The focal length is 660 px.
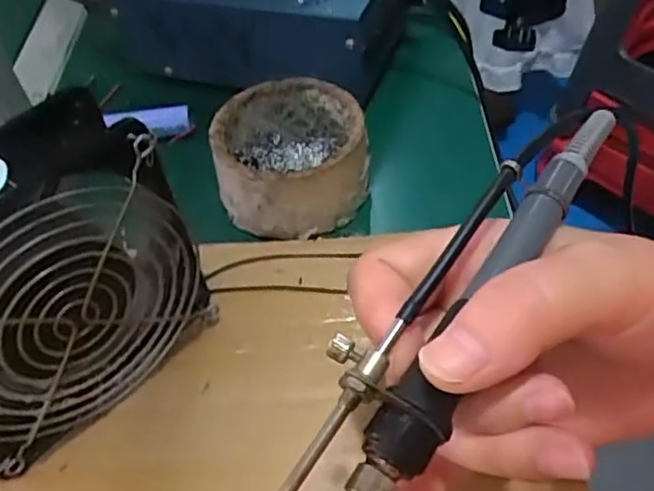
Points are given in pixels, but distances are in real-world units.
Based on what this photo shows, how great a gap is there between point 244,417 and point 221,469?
0.083 feet

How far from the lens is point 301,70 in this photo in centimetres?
43.6

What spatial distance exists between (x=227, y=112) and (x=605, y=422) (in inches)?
9.99

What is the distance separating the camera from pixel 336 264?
1.126ft

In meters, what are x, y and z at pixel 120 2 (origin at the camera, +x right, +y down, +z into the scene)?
(-0.138, -0.163, 0.441)

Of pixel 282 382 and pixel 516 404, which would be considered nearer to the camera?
pixel 516 404

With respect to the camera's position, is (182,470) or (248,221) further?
(248,221)

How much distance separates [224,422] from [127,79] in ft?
1.022

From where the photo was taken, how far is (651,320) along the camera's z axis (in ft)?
0.635

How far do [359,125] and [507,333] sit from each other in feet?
0.658

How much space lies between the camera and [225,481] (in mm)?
278

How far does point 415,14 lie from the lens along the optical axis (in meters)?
0.497

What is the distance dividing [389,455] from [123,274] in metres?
0.138

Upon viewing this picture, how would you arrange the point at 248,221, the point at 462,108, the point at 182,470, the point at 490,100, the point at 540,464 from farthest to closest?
the point at 490,100, the point at 462,108, the point at 248,221, the point at 182,470, the point at 540,464

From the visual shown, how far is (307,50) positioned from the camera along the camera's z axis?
0.420m

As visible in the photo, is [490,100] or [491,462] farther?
[490,100]

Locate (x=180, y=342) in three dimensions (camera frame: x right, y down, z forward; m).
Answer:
(-0.072, 0.047, 0.321)

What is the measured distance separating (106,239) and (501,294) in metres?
0.150

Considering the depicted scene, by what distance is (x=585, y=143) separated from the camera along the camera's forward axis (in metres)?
0.234

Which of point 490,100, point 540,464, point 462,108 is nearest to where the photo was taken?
point 540,464

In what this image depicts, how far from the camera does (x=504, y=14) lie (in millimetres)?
474

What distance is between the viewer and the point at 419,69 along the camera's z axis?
1.525 ft

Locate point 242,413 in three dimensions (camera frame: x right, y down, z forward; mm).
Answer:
(-38, 76, 298)
